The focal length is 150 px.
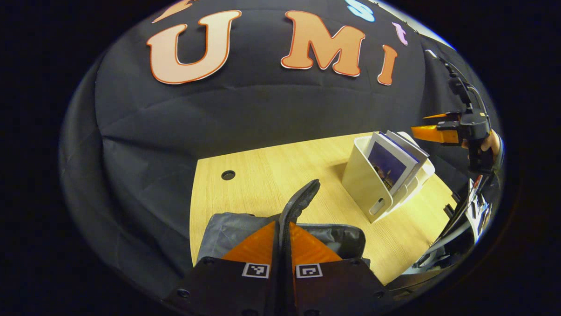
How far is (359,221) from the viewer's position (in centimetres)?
38.9

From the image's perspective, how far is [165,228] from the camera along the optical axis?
632 millimetres

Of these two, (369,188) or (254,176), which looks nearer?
(369,188)

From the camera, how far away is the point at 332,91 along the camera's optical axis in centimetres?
56.1

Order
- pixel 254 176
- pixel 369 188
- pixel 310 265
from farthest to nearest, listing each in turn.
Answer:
pixel 254 176, pixel 369 188, pixel 310 265

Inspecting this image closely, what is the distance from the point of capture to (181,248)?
627 mm

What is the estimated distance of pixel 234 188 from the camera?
49.9 cm

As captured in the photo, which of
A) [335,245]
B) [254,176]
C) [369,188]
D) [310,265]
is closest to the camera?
[310,265]

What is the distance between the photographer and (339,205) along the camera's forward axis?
0.44m

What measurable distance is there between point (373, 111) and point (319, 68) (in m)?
0.49

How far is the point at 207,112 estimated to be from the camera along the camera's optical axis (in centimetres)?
48.1

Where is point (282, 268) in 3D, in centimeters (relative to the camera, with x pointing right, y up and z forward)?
(0.2, -7.6, 6.8)

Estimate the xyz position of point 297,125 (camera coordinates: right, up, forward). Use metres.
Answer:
(0.079, 0.168, 0.665)

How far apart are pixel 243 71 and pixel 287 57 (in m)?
0.16

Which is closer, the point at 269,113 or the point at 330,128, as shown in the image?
the point at 269,113

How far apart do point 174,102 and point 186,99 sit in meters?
0.05

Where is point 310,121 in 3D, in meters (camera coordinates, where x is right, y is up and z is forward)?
(0.138, 0.194, 0.666)

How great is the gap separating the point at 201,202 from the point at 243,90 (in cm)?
46.5

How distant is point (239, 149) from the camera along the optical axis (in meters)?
0.66

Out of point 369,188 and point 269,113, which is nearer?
point 369,188

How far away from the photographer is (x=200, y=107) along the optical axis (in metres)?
0.46

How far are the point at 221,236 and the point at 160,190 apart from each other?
556mm

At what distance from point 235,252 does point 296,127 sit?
646mm
